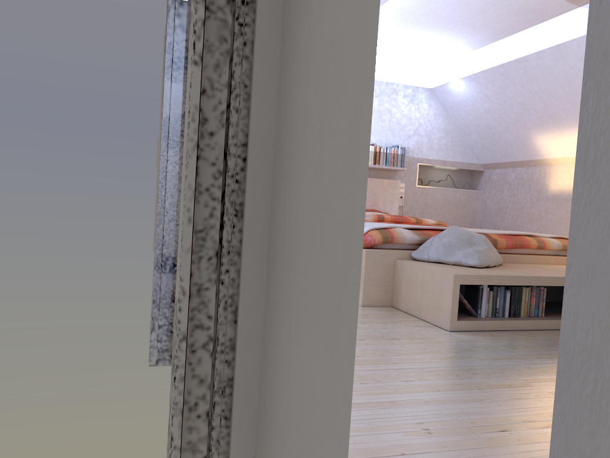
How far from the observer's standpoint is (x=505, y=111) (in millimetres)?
5972

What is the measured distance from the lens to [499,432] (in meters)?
1.53

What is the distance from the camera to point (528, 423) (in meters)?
1.61

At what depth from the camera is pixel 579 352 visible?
0.76 meters

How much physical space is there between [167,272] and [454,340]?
1.47 metres

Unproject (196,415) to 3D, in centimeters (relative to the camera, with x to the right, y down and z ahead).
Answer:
(-22, 38, 107)

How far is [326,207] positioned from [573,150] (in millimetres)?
5600

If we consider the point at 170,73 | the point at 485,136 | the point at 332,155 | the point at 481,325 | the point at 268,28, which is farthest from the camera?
the point at 485,136

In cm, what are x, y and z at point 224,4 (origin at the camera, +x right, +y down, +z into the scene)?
(-16, -44, 103)

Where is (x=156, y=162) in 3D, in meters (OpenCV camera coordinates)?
(-1.64, -0.74, 5.87)

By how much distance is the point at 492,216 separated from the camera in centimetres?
693

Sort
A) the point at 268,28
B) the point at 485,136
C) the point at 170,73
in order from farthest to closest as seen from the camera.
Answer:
the point at 485,136 > the point at 170,73 > the point at 268,28

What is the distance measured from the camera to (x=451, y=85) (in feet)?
21.1

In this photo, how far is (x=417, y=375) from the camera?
6.58 feet

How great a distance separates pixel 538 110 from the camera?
18.2 feet

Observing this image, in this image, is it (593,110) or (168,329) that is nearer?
(593,110)

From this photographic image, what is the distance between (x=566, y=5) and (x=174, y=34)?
3766mm

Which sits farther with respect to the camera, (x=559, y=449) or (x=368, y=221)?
(x=368, y=221)

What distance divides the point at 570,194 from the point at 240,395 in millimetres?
5575

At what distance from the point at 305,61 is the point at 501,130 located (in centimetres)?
593

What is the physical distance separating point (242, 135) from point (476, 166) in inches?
256

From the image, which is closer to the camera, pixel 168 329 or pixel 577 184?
pixel 577 184

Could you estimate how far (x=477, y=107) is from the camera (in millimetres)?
6317
